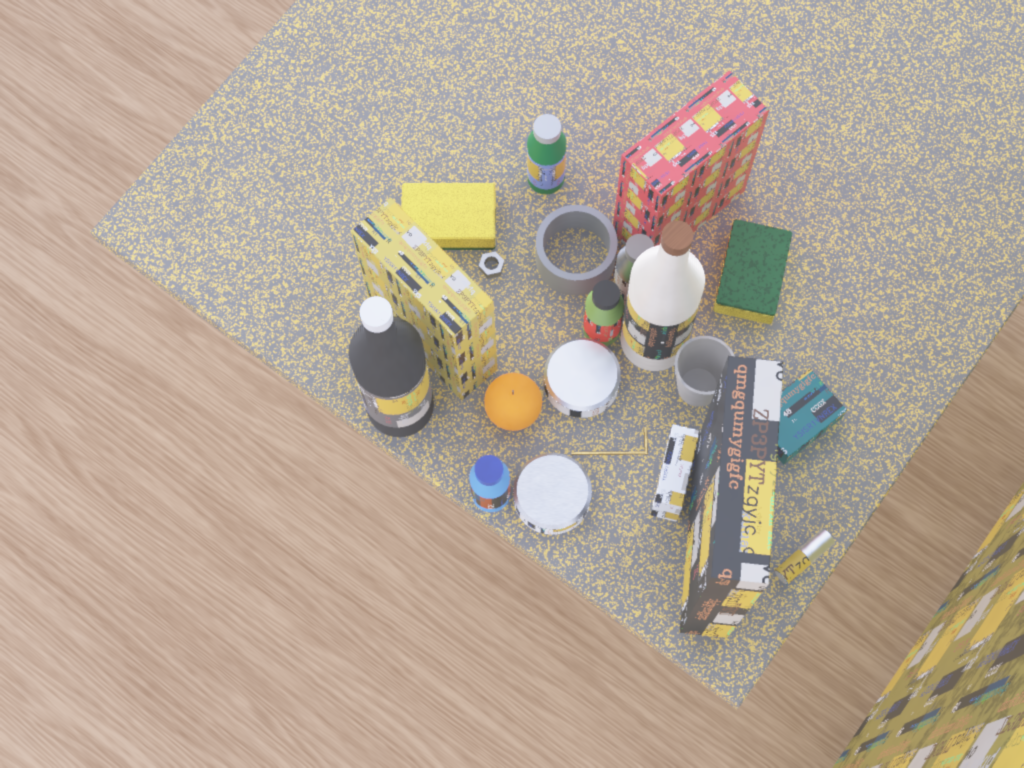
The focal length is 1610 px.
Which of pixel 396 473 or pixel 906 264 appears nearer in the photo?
pixel 906 264

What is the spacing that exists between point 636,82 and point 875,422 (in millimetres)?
495

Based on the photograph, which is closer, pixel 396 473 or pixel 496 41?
pixel 496 41

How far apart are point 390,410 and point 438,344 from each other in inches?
3.40

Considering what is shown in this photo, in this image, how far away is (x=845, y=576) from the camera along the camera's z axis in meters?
2.499

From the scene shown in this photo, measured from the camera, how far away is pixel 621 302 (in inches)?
68.43

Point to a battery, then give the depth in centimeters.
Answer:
(804, 556), 172.0 centimeters

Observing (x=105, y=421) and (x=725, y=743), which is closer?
(x=725, y=743)

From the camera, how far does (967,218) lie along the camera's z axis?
185.9cm

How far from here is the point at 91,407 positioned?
8.513 ft

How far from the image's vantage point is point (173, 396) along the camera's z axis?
2599 mm

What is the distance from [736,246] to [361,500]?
0.942m

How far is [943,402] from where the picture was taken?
1.792m

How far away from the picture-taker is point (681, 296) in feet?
5.293

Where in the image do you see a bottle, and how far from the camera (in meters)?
[662,300], 1.616 meters

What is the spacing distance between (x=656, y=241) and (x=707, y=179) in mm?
96

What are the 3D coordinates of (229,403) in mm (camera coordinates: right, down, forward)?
(-456, 32, 2594)

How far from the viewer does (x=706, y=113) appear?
5.504ft

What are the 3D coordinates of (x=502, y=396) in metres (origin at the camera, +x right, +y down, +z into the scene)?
(-0.010, 0.014, 1.739)
